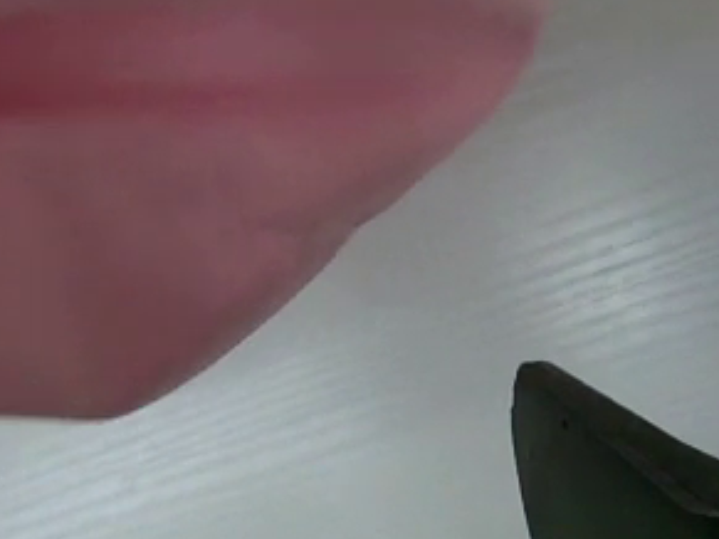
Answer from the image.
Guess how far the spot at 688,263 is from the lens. 9.2 in
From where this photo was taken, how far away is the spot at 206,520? 9.7 in
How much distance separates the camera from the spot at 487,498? 9.8 in
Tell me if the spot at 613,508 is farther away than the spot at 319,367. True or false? False
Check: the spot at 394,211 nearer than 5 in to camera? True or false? False
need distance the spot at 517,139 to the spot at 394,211 1.3 in
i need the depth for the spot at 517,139 8.7 in
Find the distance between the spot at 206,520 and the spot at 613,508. 6.2 in
